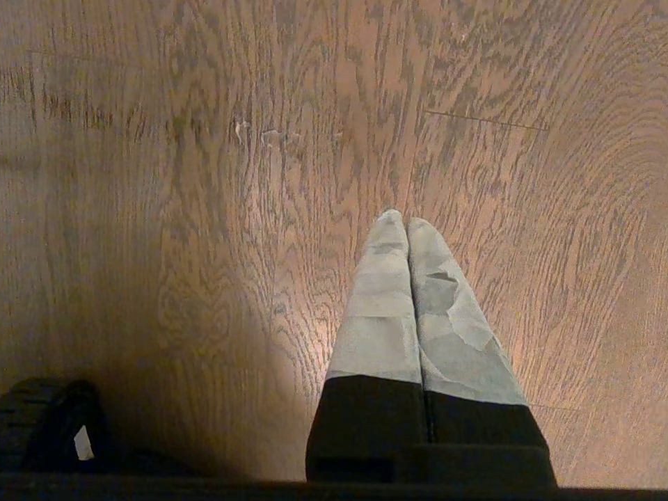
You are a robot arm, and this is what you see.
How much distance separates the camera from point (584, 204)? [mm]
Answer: It's roughly 485 mm from the lens.
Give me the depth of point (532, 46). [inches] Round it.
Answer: It's about 17 in away.
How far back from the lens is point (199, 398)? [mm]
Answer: Roughly 590 mm from the viewpoint.
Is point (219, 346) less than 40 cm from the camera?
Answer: no
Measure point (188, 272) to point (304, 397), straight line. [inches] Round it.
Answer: 9 in or so.
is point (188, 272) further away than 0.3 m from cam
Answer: yes
